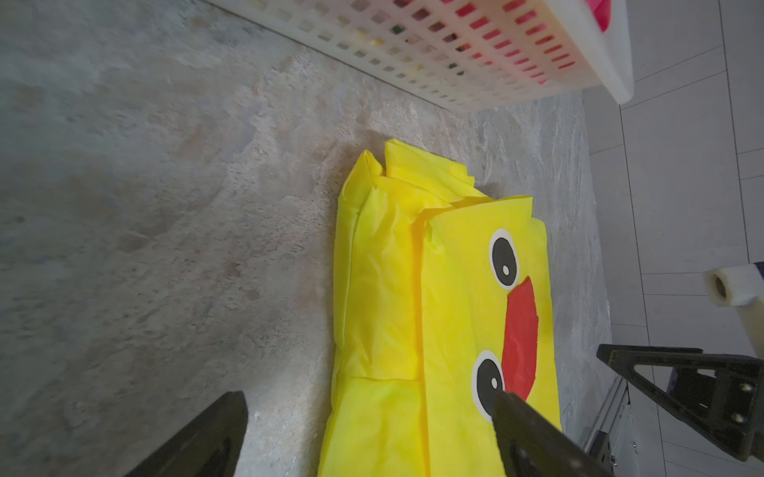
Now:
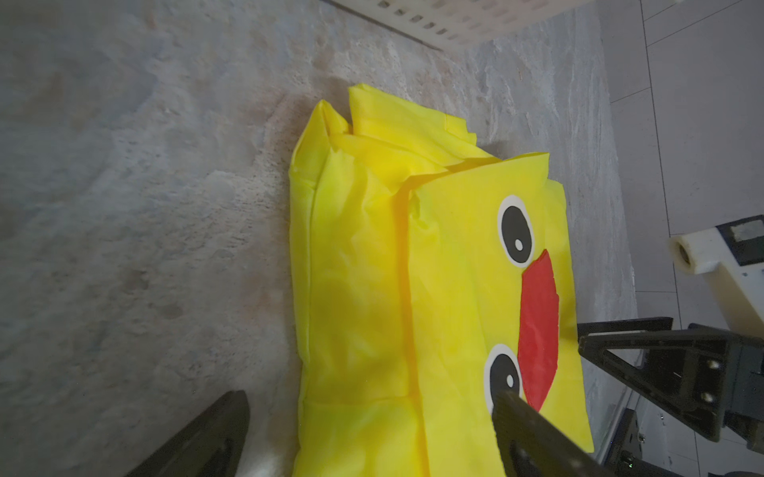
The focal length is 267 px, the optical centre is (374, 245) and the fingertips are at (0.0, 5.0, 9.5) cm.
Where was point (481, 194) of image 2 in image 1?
[477, 226]
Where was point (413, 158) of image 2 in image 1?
[427, 195]
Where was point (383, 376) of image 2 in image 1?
[398, 361]
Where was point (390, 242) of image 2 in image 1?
[409, 258]
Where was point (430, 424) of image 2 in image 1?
[431, 406]
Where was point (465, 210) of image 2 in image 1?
[464, 238]
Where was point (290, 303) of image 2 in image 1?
[330, 298]
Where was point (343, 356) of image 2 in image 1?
[370, 342]
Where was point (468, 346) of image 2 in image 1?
[462, 347]
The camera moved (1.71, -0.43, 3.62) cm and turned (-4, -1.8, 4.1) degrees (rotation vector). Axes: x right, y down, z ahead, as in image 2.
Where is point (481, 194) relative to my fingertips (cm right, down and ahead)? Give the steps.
Match in image 1: (477, 226)
Lens distortion: small
Corrected for the turn = (477, 226) rotated by (4, 1.8, -4.1) degrees = (485, 199)
Disparity in y = 199 − 194 = 5 px, too small to triangulate
Estimated depth ≈ 16.3 cm
Right of the camera ≈ 6.6 cm
Down from the camera ≈ -2.9 cm
From the fingertips = (right, down, depth) − fingertips = (6.6, -2.9, 16.3) − (0.0, 5.0, 9.5) = (6.6, -7.9, 6.8) cm
Would the fingertips close on that exact spot? no
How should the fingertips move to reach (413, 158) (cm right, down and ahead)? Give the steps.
Match in image 1: (427, 195)
Lens distortion: small
Corrected for the turn = (427, 195) rotated by (4, 1.8, -4.1) degrees = (432, 171)
Disparity in x = 432 − 413 = 19 px
Pixels from centre = 432 − 374 = 58 px
Depth = (focal length × move right − pixels from centre × move ahead) ÷ disparity = (267 × 1.71 − 58 × 3.62) ÷ 19 = (456.57 − 209.96) ÷ 19 = 246.61 ÷ 19 = 13.0 cm
Right of the camera ≈ 1.9 cm
Down from the camera ≈ -4.0 cm
From the fingertips = (right, down, depth) − fingertips = (1.9, -4.0, 13.0) − (0.0, 5.0, 9.5) = (1.9, -9.0, 3.5) cm
Would the fingertips close on that exact spot? no
